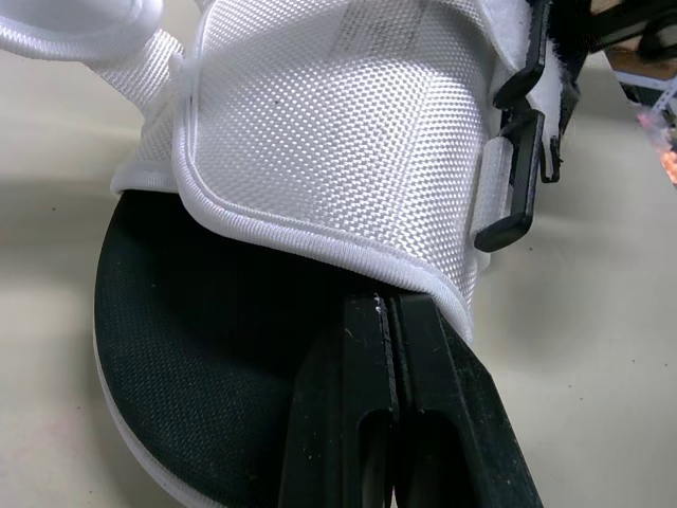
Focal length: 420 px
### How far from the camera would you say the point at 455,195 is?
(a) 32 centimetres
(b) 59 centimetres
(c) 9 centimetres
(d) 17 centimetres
c

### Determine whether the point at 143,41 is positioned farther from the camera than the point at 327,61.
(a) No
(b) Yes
b

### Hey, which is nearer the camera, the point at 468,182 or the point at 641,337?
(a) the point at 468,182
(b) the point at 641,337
a

